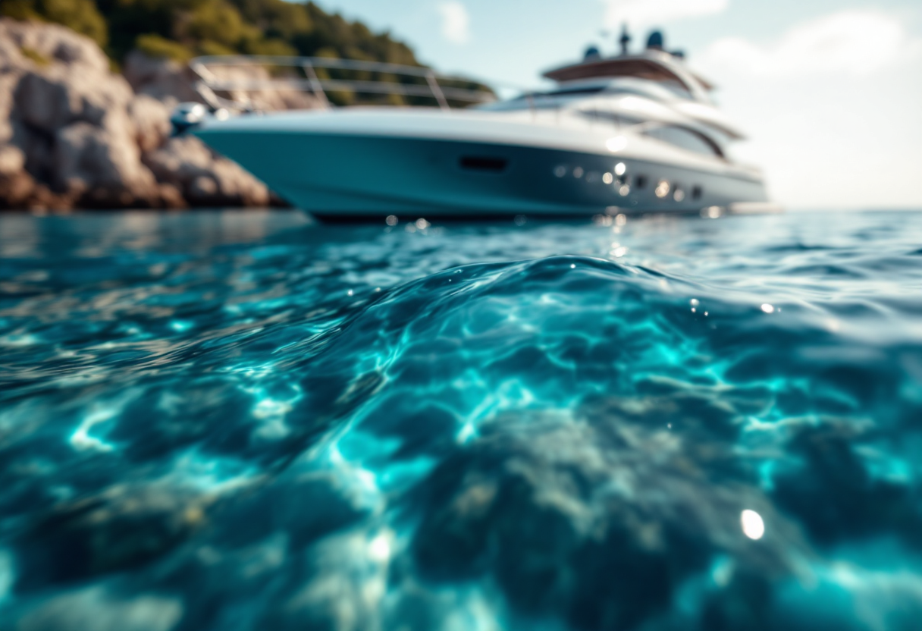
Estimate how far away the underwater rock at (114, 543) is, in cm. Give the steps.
Endpoints: (19, 545), (211, 502)
Real size ~ 37.3 cm
Size in the image = sqrt((211 - 19)**2 + (545 - 502)**2) = 197 px
Focal length ~ 470 px
Distance from the camera = focal length * real size / size in the image = 470 * 37.3 / 197 = 89.0 cm
